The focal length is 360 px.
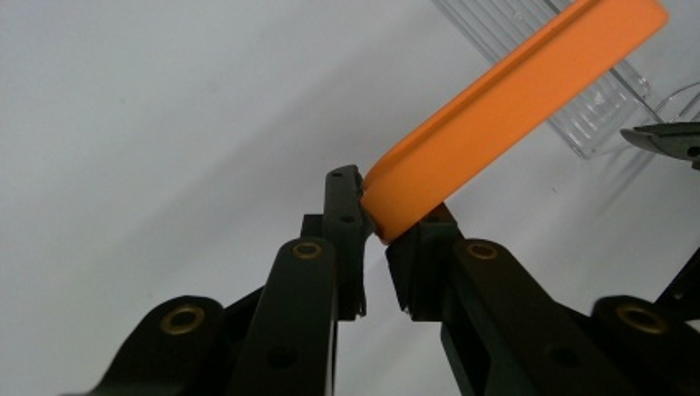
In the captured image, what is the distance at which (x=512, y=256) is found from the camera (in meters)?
0.075

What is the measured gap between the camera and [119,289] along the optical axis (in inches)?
9.48

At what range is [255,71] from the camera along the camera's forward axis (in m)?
0.269

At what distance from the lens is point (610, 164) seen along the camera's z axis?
0.297 meters

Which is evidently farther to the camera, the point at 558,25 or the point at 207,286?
the point at 207,286

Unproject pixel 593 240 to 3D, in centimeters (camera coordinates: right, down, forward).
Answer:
(19.7, 3.4, 28.8)

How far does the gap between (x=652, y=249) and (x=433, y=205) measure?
0.311m

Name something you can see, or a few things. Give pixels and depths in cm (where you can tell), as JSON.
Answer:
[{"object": "case", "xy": [510, 91], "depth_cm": 8.2}, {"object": "ribbed clear tray", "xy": [578, 106]}]

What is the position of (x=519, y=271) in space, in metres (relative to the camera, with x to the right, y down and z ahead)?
(0.033, 0.014, 0.070)

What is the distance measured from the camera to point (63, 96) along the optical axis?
250 mm

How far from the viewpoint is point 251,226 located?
0.841 feet

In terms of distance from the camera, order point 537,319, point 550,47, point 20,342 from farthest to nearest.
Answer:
point 20,342
point 550,47
point 537,319

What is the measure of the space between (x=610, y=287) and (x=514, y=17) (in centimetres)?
23.6

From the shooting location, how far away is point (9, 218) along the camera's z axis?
0.237 meters

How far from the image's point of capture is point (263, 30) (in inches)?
10.75

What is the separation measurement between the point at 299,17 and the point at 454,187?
244mm

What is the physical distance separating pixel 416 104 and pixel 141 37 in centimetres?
21.2
